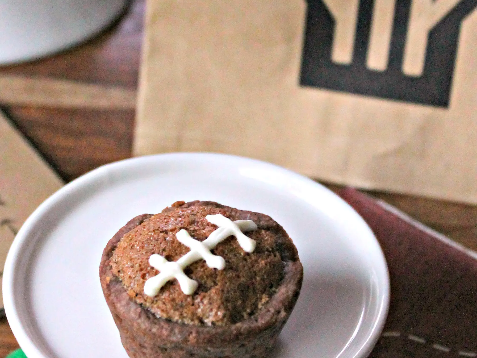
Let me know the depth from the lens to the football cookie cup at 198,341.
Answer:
41.4 cm.
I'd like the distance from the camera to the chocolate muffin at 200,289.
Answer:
42.3 cm.
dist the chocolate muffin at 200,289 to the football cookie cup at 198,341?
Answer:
1.8 cm.
